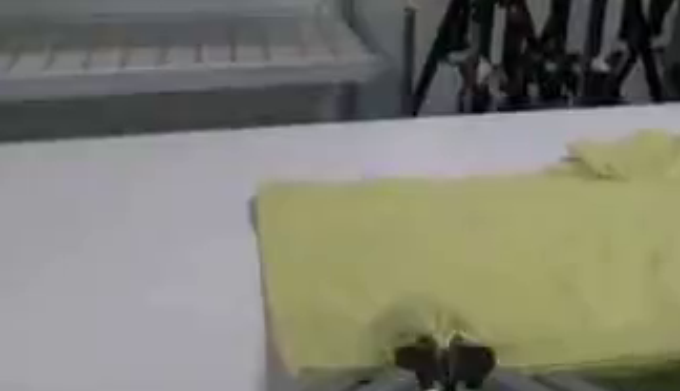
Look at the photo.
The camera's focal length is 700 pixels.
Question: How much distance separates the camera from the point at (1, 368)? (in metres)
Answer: Depth: 0.390 metres.

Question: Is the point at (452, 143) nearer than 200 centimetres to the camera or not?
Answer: yes

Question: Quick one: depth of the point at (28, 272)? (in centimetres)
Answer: The point at (28, 272) sits about 47.5 centimetres away.

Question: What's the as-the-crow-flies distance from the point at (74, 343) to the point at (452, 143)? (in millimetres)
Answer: Somewhere around 395 millimetres.

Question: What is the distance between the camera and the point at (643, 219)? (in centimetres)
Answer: It's roughly 52.5 centimetres from the lens.

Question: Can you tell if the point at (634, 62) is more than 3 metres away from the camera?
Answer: no

